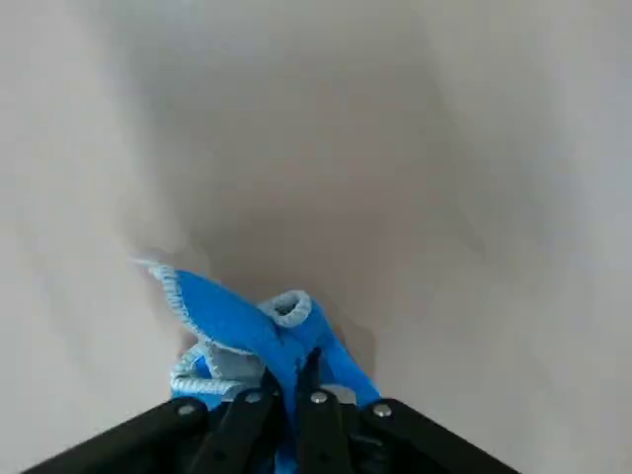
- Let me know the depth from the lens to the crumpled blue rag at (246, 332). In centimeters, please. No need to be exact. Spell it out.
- twelve centimetres
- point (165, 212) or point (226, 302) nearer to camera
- point (226, 302)
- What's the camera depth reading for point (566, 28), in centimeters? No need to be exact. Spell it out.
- seventeen centimetres
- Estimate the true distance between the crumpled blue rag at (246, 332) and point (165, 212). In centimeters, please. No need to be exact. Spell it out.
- seven centimetres
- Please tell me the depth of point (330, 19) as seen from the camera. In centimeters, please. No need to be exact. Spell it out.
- sixteen centimetres
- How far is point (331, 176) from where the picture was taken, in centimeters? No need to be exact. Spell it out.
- seventeen centimetres
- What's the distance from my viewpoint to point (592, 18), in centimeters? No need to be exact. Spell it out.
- seventeen centimetres
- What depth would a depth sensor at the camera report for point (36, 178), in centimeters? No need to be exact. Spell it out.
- sixteen centimetres
